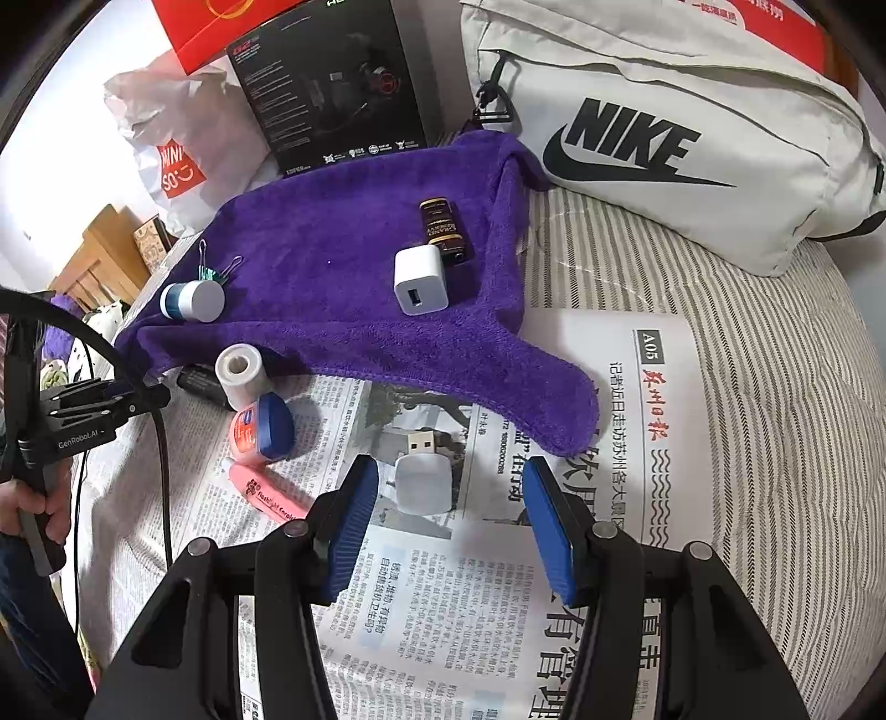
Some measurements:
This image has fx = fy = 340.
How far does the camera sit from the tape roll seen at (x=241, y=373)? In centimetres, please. 15.7cm, roughly.
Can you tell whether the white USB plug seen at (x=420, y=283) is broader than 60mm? No.
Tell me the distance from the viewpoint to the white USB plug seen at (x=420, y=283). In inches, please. Depth: 6.8in.
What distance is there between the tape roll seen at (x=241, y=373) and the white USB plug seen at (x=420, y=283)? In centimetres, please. approx 10.8cm
